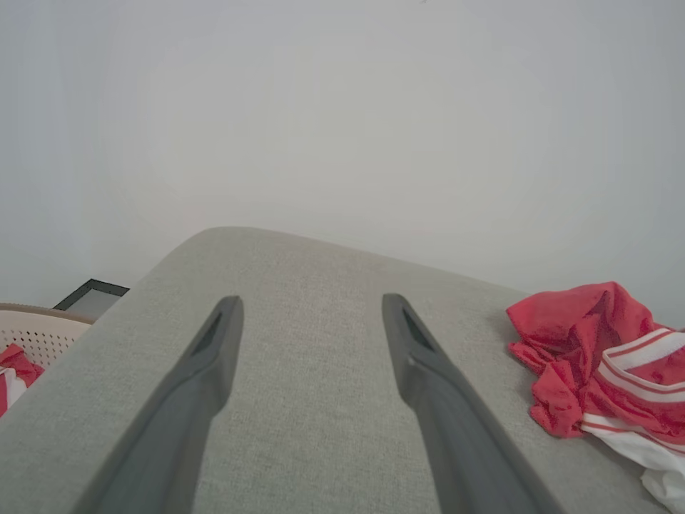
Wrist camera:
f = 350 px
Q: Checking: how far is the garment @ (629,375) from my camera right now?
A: 29.9 cm
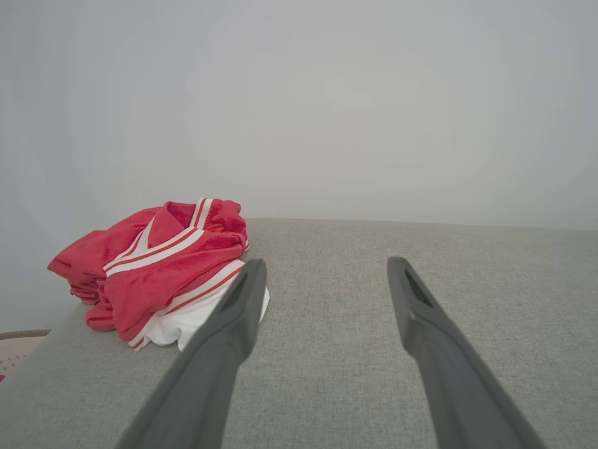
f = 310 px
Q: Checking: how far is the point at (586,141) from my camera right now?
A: 53.7 cm
